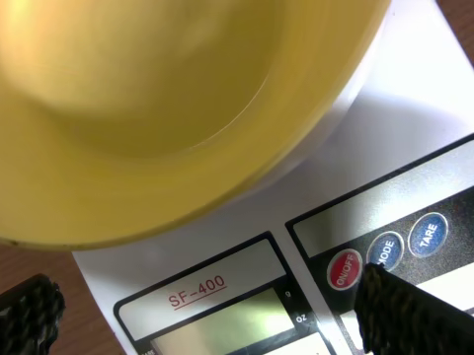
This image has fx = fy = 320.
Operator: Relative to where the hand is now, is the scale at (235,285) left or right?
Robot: Right.
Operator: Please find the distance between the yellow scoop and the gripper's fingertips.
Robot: Approx. 0.06 m.
